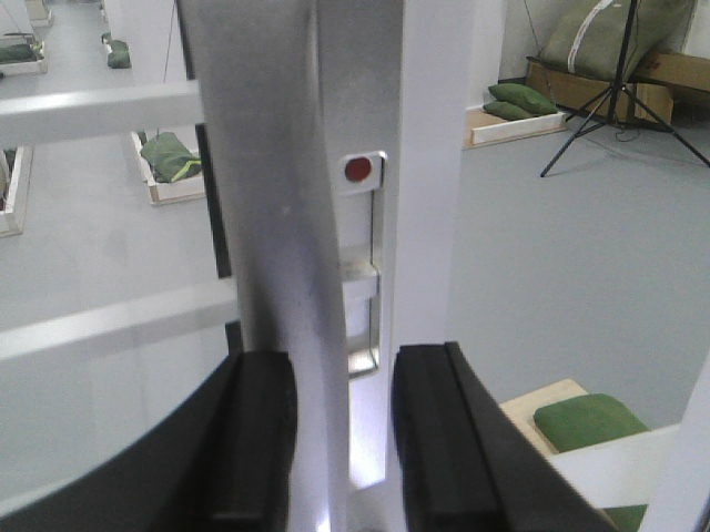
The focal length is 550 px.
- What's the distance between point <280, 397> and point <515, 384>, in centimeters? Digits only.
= 142.6
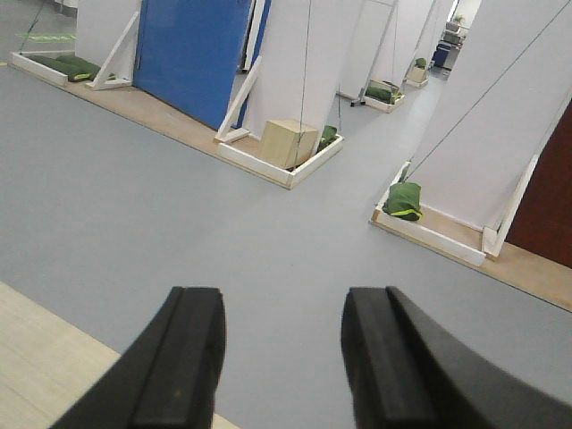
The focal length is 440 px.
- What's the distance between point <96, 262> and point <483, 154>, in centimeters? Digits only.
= 221.6
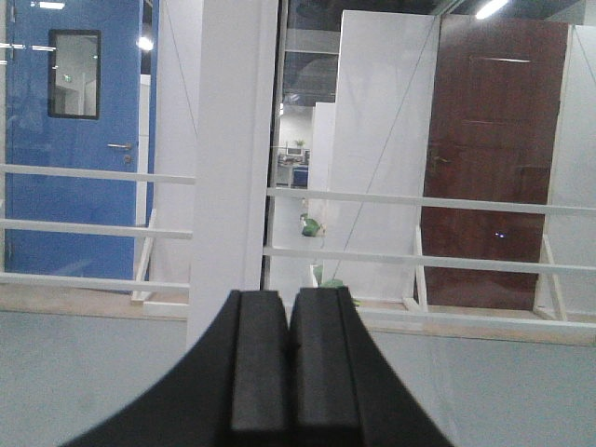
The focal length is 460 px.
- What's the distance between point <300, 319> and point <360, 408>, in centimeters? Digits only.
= 2.6
